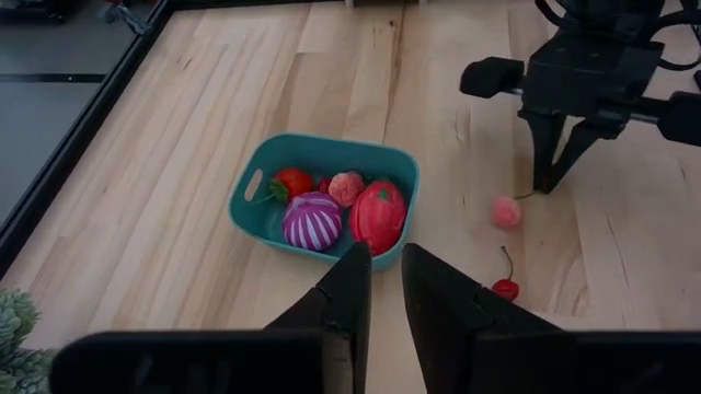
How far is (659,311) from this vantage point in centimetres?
27.2

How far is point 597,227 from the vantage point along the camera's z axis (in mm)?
311

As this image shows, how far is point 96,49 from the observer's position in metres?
2.198

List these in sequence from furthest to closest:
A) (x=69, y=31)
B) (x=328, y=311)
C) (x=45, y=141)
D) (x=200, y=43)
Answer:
(x=69, y=31), (x=45, y=141), (x=200, y=43), (x=328, y=311)

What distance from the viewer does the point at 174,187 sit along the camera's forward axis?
1.323ft

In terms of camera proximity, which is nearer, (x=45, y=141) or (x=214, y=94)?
(x=214, y=94)

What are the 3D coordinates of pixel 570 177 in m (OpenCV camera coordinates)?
(0.208, -0.022, 0.338)

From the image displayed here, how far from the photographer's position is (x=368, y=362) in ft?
0.927

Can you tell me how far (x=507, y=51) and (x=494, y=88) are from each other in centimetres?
17.3

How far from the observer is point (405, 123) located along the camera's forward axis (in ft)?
1.317

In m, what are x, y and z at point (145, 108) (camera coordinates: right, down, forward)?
(-0.286, -0.126, 0.485)

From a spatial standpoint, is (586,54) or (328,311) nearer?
(328,311)

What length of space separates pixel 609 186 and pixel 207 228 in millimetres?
395

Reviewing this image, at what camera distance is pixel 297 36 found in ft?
1.694

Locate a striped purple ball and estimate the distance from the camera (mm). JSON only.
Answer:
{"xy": [314, 219], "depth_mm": 306}

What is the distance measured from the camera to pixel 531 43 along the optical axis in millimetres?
437

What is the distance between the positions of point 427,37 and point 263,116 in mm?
241

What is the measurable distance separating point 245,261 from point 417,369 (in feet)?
0.602
